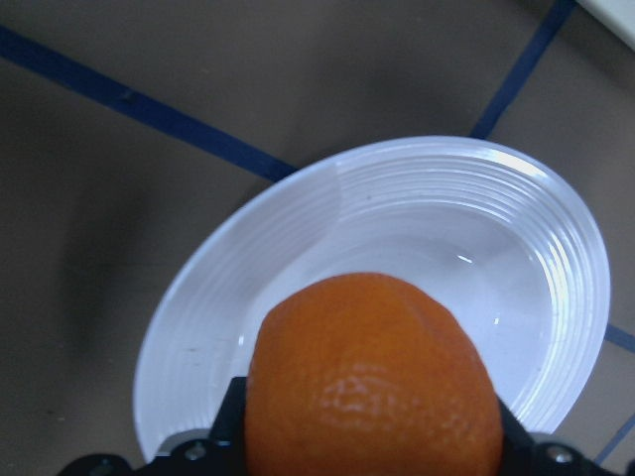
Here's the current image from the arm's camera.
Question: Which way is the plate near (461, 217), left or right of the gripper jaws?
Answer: Going by the photo, right.

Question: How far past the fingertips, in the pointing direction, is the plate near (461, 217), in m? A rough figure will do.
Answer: 0.04 m more.

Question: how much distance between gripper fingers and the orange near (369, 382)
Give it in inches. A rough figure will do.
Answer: Looks like 2 in.

